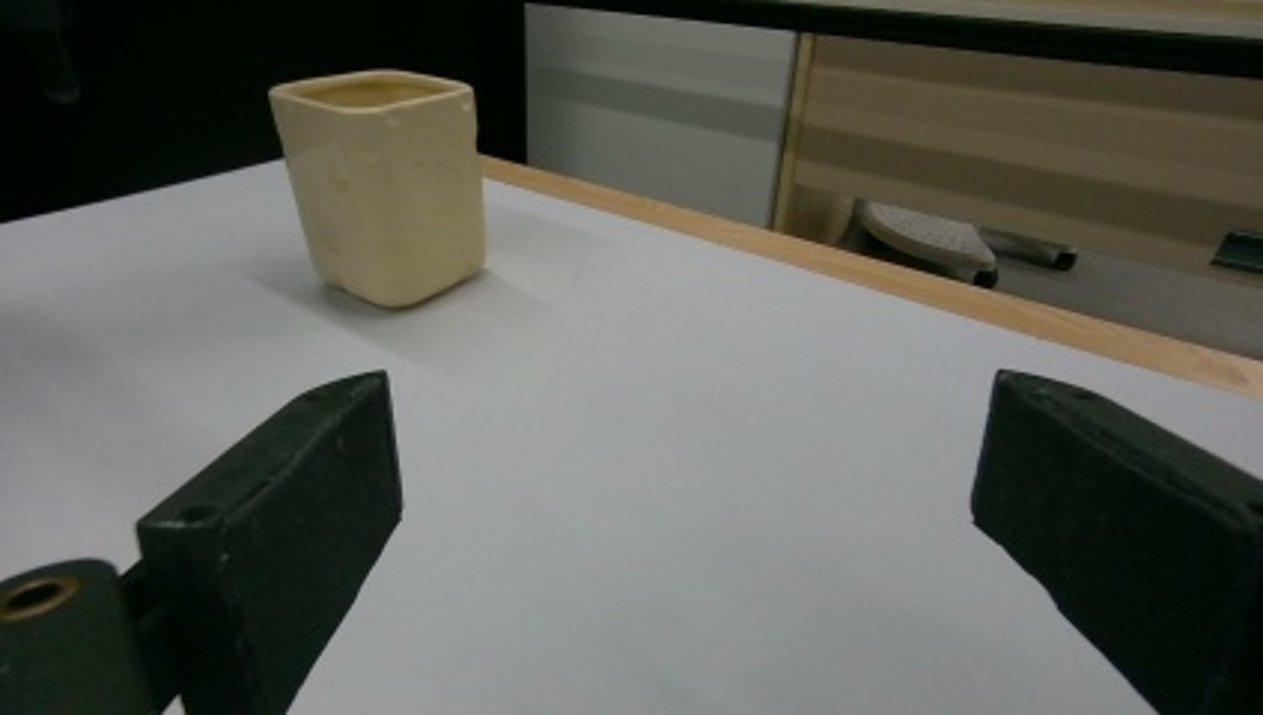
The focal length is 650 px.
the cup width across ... 9.9 cm
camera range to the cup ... 31.3 cm
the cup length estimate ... 13.8 cm
